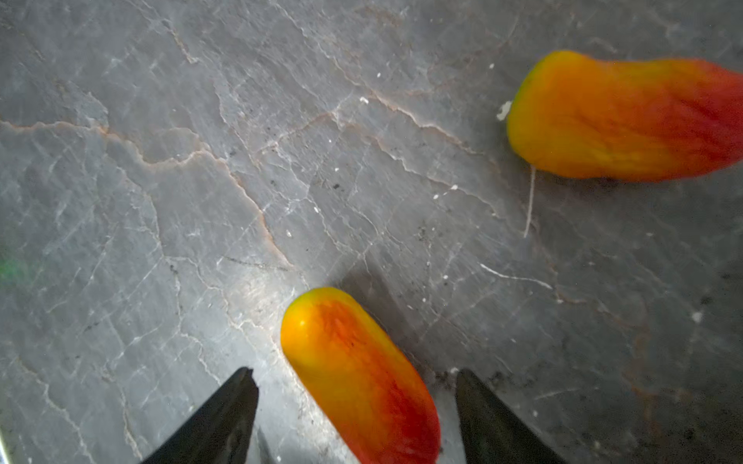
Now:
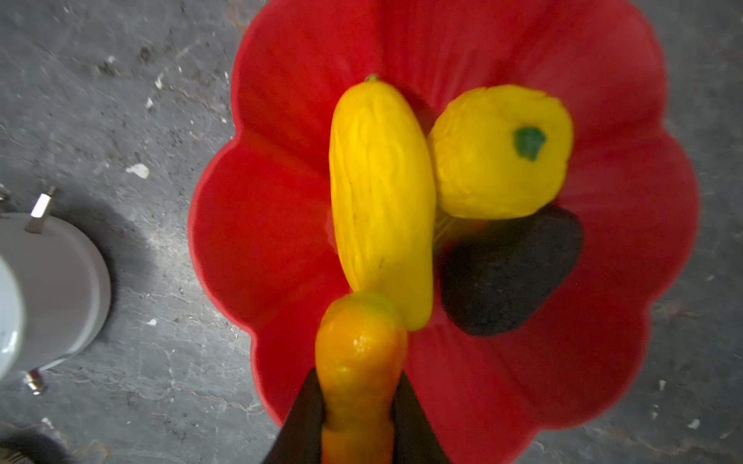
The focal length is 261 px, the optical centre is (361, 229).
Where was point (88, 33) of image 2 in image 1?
[437, 335]
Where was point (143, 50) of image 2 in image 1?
[493, 376]
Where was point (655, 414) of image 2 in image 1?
out of view
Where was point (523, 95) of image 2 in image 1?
out of view
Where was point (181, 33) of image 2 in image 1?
[547, 374]
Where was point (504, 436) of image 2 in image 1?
out of view
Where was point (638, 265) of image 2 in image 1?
out of view
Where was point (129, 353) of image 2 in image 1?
out of view
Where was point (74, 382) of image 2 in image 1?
out of view
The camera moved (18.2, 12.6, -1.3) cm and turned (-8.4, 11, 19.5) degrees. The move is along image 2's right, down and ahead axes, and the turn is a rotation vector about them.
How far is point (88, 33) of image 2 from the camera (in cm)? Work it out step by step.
In image 1: (437, 335)
Lens distortion: small, but non-square pixels can throw off triangulation
Estimated depth ≈ 15.2 cm
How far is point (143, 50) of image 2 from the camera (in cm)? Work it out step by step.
In image 1: (493, 376)
Lens distortion: small, but non-square pixels can throw off triangulation
Estimated depth ≈ 15.5 cm
